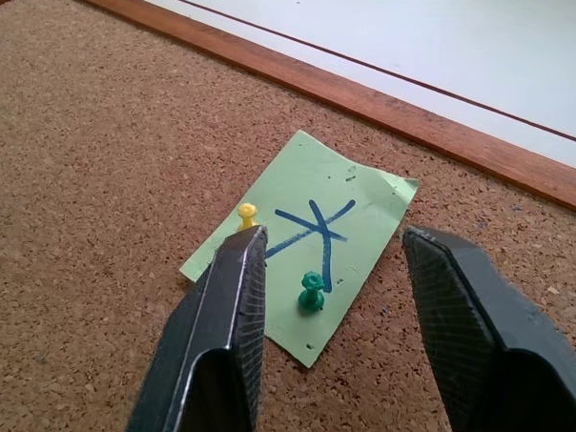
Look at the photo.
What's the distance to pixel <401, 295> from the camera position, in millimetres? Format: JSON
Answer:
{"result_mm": 123}
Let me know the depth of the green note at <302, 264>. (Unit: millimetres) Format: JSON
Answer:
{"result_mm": 129}
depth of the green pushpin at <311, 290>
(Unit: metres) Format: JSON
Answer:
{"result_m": 0.117}
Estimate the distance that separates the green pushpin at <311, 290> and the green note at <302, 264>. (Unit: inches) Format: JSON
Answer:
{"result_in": 0.6}
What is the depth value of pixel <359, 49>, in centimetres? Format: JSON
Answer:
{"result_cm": 20.9}
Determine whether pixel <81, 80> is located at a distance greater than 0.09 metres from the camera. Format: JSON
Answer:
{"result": true}
